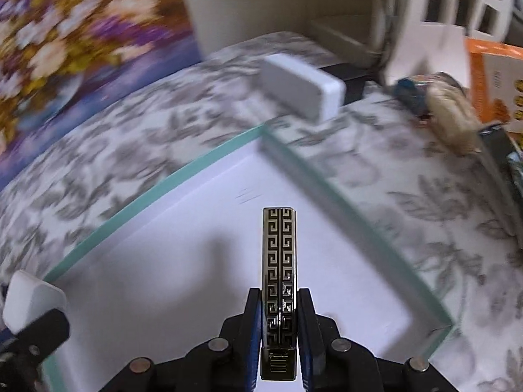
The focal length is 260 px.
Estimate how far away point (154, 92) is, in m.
0.330
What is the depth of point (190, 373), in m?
0.062
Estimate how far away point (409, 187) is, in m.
0.222
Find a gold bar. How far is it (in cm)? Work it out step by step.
Location: (279, 238)
Edges: (262, 293), (295, 294)
Span in the image = √((295 − 262)² + (294 − 293)²) = 33 px
True span ≈ 1.5 cm
Distance from the camera = focal length × true span ÷ span in the image = 260 × 1.5 ÷ 33 = 11.8 cm
